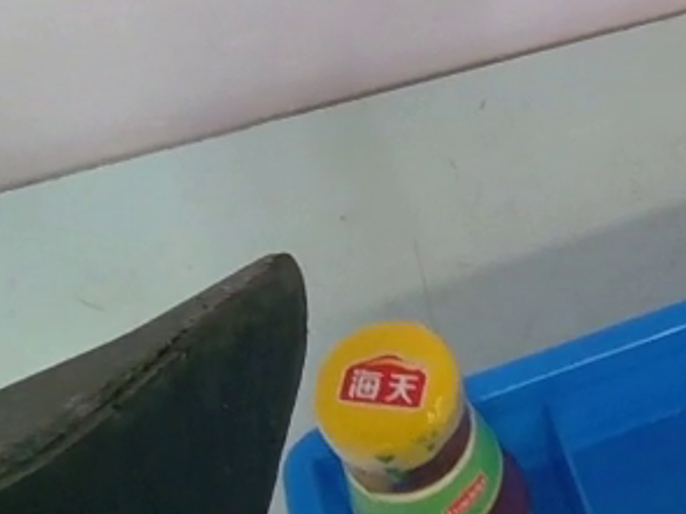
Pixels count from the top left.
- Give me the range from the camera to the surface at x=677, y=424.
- 402 millimeters
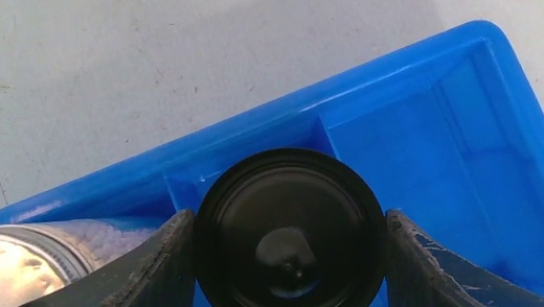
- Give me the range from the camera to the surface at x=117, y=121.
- 292 millimeters
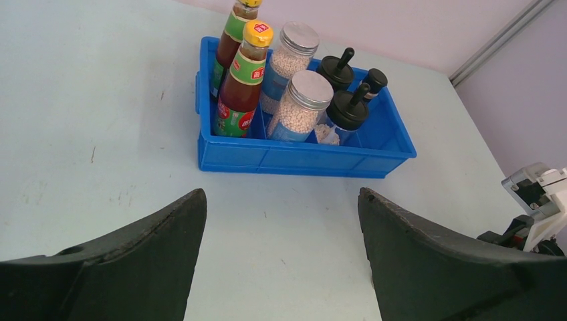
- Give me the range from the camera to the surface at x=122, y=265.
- 72 millimeters
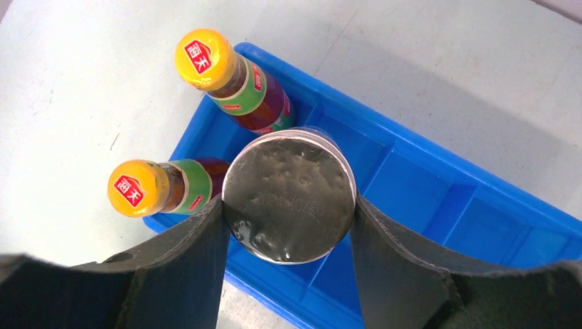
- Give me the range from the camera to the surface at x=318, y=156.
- 120 millimeters
